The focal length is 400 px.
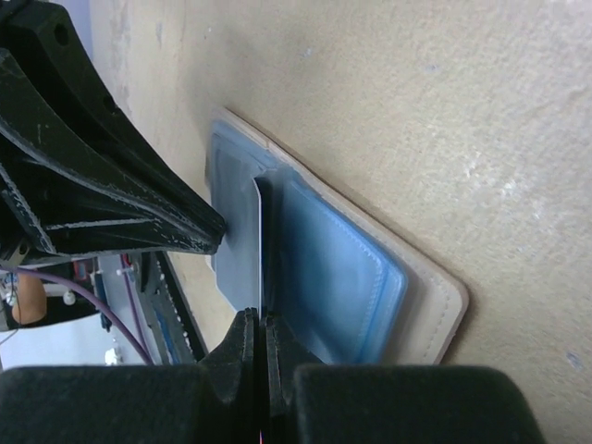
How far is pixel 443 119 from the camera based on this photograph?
101 millimetres

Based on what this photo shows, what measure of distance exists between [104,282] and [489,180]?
36.02 inches

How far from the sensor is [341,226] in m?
0.134

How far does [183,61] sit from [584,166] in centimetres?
23.2

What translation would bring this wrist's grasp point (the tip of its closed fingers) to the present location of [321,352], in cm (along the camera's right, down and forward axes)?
(2.2, 2.1, 0.5)

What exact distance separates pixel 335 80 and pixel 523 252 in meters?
0.076

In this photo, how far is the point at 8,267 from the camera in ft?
0.584

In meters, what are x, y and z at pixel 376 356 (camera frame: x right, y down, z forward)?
(0.025, 0.043, 0.128)

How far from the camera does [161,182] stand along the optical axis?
182 mm

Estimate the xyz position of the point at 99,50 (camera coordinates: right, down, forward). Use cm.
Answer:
(-26.9, -23.5, 53.0)

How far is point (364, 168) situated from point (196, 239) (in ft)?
0.327

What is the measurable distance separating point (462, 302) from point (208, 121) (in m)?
0.175

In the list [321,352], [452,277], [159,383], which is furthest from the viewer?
[321,352]

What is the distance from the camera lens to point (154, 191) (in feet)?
0.581

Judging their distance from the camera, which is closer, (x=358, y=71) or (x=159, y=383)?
(x=159, y=383)

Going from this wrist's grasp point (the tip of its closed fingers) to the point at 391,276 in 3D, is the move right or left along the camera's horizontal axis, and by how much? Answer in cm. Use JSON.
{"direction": "right", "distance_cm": 4.0}

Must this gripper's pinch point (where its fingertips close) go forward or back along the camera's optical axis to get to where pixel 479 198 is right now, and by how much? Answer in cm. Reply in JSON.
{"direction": "back", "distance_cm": 5.2}

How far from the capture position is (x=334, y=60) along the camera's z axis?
0.429 feet

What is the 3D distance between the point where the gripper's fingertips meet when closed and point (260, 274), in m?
0.030

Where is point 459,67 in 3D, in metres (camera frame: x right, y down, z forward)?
(0.037, -0.036, 0.095)

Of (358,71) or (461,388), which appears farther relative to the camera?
(358,71)

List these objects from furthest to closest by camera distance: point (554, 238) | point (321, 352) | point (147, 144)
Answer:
point (147, 144)
point (321, 352)
point (554, 238)

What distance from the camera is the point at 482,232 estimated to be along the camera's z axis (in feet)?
0.316

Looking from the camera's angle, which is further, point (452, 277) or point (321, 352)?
point (321, 352)

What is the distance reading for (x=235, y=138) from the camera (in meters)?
0.193

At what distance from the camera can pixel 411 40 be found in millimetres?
105

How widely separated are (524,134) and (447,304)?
0.045 metres
